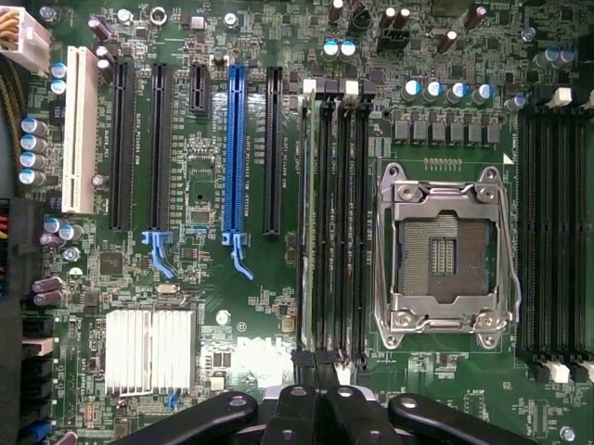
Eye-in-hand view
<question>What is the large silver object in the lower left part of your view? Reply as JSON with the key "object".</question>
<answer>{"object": "finned metal heatsink"}</answer>
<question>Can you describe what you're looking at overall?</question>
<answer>I'm looking down at a green computer motherboard, with expansion slots on the left and a metal-framed processor socket on the right between banks of memory slots. My dark gripper reaches in from the bottom edge, near the memory slots in the middle.</answer>
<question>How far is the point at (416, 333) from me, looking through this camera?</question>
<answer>The point at (416, 333) lies at roughly 20.3 centimetres from the camera.</answer>
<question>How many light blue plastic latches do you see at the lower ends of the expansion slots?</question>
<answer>Two latches</answer>
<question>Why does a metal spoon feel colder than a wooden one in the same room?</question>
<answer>Metal conducts heat away from your hand faster than wood does, so it feels colder even at the same temperature.</answer>
